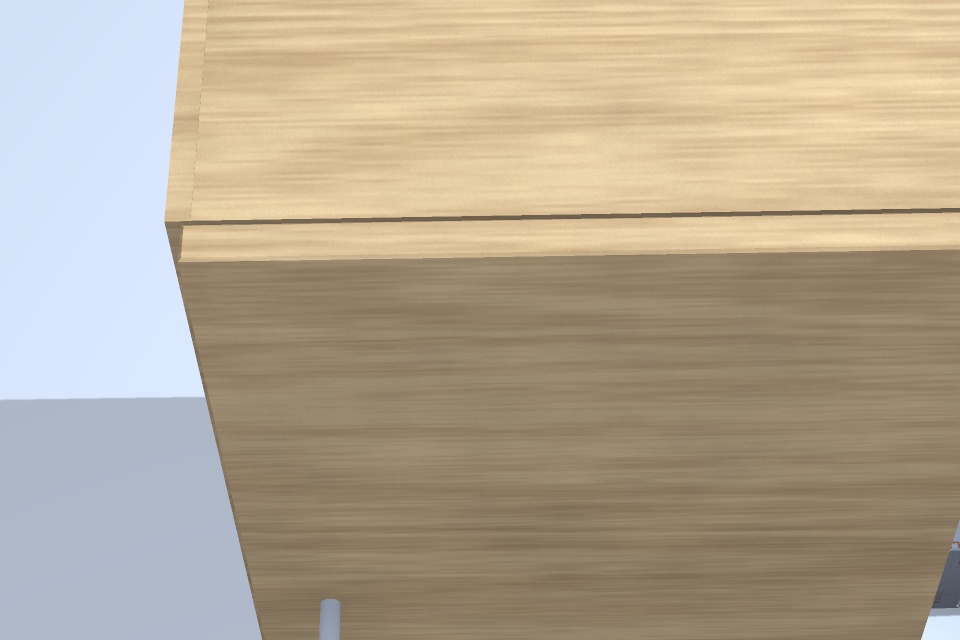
Let me know the depth of the point at column 958, row 556. Give it in cm. Digits only.
=> 119.1
Let me know the depth of the point at column 163, row 446. Give it in cm. Digits only.
=> 131.2
Let me know the depth of the point at column 45, row 53. Give it in cm. Digits only.
=> 148.2
Let me know the depth of the point at column 894, row 512. Give it in cm. Digits only.
=> 82.2
Let me know the depth of the point at column 477, row 47. Give it in cm. Digits only.
=> 73.3
Let me know the depth of the point at column 128, row 162. Give it in cm. Digits only.
=> 143.0
Measure the straight-line distance from the point at column 45, row 53 to the point at column 128, row 162. Give it in cm. Digits only.
=> 11.1
